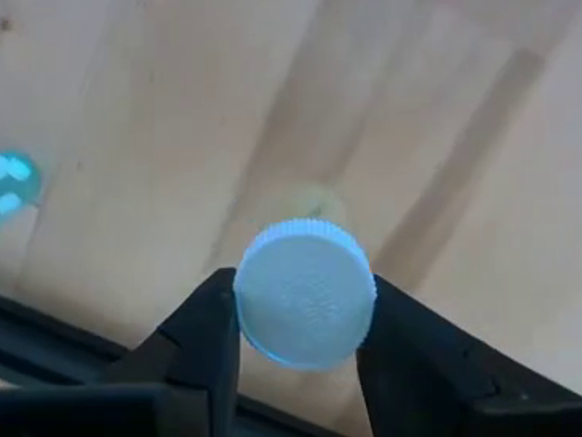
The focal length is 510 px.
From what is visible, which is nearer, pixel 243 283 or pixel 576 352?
pixel 243 283

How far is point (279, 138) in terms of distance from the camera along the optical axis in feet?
0.575

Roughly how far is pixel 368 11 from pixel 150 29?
70 millimetres

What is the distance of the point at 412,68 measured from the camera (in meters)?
0.170

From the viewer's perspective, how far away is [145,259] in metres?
0.188

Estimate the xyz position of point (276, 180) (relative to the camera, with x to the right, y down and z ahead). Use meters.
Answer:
(-0.005, -0.013, 0.180)

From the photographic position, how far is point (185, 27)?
16.2 cm

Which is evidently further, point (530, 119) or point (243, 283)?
point (530, 119)

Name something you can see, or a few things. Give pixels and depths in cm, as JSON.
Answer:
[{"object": "white-capped medicine bottle", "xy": [303, 295], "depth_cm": 8.9}]

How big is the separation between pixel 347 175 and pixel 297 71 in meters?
0.040

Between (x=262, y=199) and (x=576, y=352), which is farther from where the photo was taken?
(x=576, y=352)

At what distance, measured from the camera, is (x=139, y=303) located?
0.193 m

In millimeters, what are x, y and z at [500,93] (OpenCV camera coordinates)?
(70, -42, 174)

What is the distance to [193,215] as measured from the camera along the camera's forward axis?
0.600 ft

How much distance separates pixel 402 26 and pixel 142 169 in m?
0.099

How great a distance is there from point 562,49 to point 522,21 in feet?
0.055

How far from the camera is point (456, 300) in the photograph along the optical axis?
19.9 cm

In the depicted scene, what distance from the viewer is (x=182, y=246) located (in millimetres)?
187
